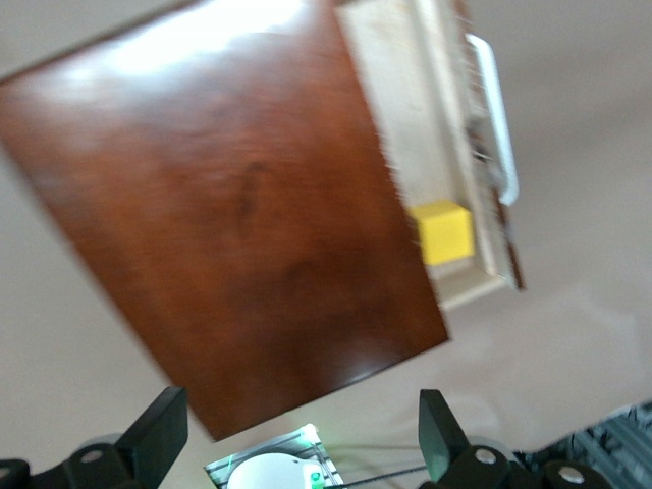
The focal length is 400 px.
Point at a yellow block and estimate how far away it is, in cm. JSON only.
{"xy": [444, 223], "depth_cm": 38.7}
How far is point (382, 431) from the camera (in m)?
0.686
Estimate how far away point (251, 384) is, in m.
0.367
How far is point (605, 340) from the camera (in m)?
0.688
